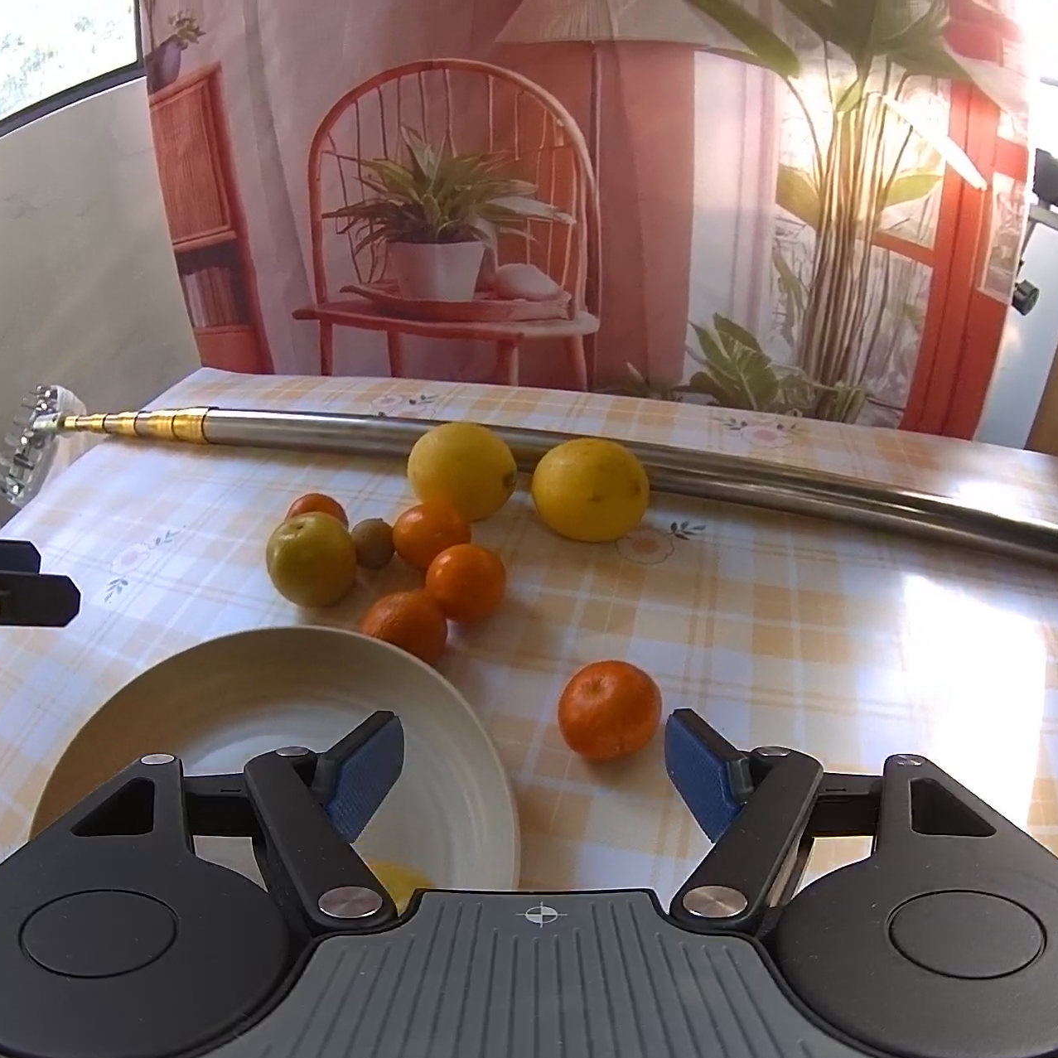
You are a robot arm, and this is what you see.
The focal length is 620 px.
i need the depth for the yellow-green fruit at pixel x=587, y=488
(in mm) 300
teleop here, will the yellow-green fruit at pixel x=587, y=488 fit between the pads at 90mm open? (yes/no) yes
How far is the yellow checked cloth at pixel x=942, y=675 from me, looking through this camera in mm? 248
